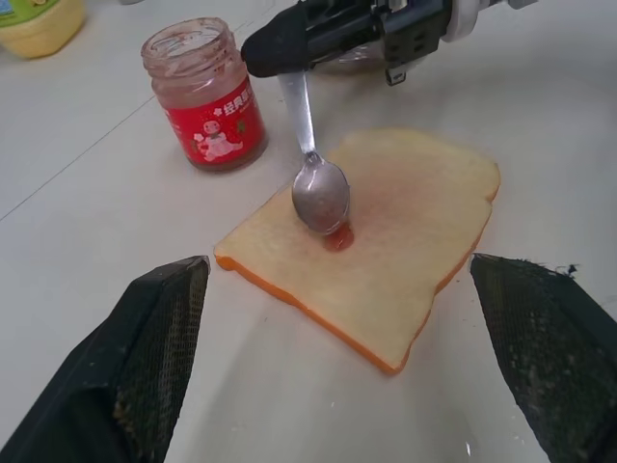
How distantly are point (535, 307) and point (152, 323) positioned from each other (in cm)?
7.2

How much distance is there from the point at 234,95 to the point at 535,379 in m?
0.208

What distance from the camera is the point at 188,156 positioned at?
0.259 meters

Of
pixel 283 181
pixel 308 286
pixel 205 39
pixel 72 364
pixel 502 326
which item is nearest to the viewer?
pixel 72 364

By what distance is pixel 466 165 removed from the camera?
21.2 cm

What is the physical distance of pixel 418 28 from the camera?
0.181 meters

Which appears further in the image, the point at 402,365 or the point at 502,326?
the point at 402,365

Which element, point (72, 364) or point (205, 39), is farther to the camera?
point (205, 39)

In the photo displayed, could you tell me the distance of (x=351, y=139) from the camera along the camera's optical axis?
0.811 feet

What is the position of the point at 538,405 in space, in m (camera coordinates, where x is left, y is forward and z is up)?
(-0.045, 0.074, -0.034)

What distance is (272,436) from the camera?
0.493ft

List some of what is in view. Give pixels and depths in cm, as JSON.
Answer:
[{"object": "bread slice", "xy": [386, 251], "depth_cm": 18.7}, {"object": "spoon", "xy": [318, 188], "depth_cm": 17.7}]

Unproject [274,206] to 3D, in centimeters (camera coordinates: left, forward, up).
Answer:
(2.0, 21.9, 1.6)

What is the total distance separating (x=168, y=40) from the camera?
22.0 centimetres

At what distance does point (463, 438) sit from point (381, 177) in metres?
0.138

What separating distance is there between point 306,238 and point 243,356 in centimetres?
6.6

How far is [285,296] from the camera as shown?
18.4 centimetres

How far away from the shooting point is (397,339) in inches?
6.23
